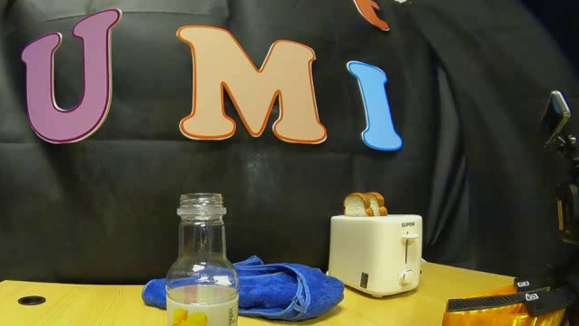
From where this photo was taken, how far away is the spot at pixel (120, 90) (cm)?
around 47.2 cm
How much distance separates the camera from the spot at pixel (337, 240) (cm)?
around 58.0 cm
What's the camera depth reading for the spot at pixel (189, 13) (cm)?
around 56.2 cm
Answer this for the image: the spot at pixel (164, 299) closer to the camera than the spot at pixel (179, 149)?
yes
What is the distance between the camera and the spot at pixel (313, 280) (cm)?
around 37.4 cm
